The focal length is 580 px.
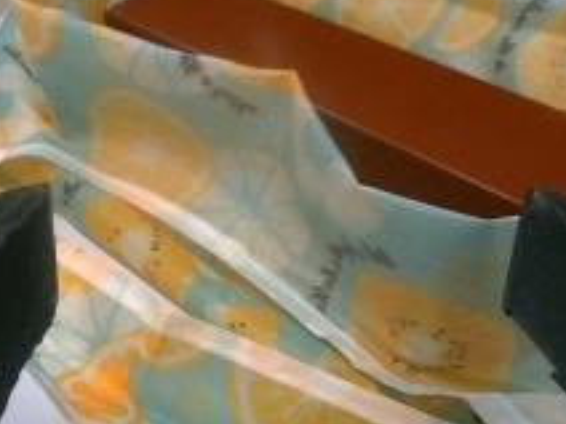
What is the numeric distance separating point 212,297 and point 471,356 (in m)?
0.071

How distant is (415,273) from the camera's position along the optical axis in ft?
0.438

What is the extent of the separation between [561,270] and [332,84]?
0.400 feet

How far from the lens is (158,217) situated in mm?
183

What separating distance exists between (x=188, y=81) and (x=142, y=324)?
6.9 centimetres

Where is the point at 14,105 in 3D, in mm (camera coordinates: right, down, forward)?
(-99, -39, 203)

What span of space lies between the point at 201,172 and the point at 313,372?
0.072m

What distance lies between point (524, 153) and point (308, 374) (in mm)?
90

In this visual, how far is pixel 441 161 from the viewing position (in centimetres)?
17.1

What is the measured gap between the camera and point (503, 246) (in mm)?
120

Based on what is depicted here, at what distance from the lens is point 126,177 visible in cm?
19.2

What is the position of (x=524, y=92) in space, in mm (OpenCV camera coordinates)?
(82, -41, 207)

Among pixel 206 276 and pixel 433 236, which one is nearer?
pixel 433 236

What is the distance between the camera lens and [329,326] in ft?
0.550

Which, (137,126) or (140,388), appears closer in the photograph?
(140,388)

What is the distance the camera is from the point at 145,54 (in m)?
0.158

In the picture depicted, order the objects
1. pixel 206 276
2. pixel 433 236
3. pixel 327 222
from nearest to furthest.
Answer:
pixel 433 236
pixel 327 222
pixel 206 276

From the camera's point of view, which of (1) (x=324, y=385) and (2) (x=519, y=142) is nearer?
(1) (x=324, y=385)

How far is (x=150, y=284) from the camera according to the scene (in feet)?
0.565

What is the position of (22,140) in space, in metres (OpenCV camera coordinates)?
(-0.092, -0.025, 0.195)

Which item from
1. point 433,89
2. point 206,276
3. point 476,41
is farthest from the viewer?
point 476,41

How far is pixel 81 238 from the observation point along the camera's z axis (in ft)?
0.603
